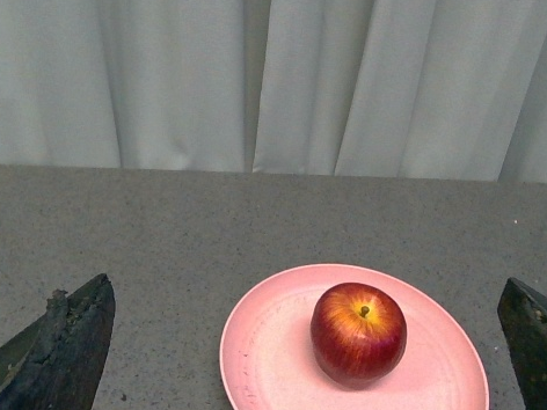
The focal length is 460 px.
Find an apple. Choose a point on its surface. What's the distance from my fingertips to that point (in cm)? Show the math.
Where the fingertips would meet: pixel (306, 291), depth ≈ 10.2 cm
Apple: pixel (357, 324), depth ≈ 36.3 cm
Ahead = object depth - fingertip depth = 36.3 - 10.2 = 26.1 cm
Right of the fingertips ≈ 6.6 cm
Down from the fingertips ≈ 7.4 cm
Straight-line distance = sqrt(ahead^2 + right^2 + down^2) = sqrt(26.1^2 + 6.6^2 + 7.4^2) = 27.9 cm
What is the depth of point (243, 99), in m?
0.65
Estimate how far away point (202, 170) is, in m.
0.70
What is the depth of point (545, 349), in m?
0.08
